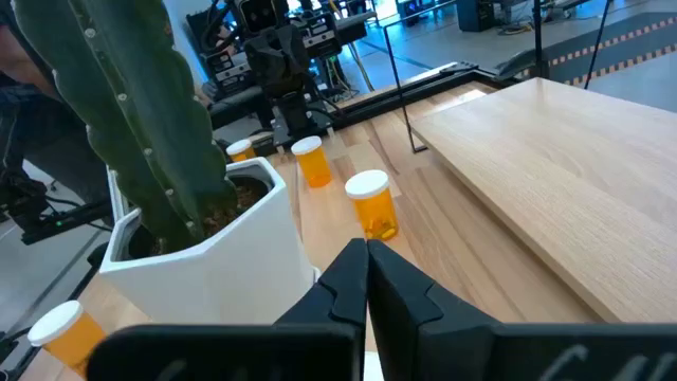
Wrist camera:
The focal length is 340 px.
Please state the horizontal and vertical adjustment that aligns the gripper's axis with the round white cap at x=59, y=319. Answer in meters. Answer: 0.268m left / 0.167m down
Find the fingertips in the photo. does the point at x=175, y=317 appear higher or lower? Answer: Lower
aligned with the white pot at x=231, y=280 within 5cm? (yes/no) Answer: No
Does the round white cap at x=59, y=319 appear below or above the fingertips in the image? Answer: Below
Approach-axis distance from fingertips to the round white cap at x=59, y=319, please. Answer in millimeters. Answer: Roughly 160mm
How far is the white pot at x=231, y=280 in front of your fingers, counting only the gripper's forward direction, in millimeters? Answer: Roughly 87mm
